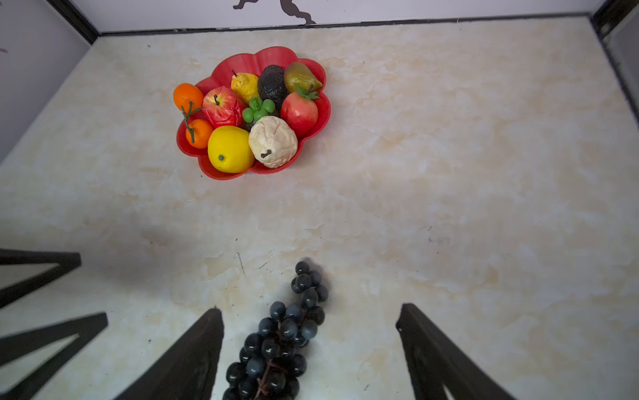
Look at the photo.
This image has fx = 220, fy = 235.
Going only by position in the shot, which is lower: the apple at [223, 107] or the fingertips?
The fingertips.

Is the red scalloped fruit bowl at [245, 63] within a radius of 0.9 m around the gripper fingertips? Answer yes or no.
Yes.

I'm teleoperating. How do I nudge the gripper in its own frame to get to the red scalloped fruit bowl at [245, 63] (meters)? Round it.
0.13 m to the left / 0.10 m up / 0.41 m forward.

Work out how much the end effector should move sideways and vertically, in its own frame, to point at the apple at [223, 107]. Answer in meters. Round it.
0.14 m to the left / 0.04 m up.

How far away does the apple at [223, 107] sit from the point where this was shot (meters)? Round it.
Roughly 0.35 m.

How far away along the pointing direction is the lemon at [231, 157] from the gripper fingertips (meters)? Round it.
Roughly 0.23 m.

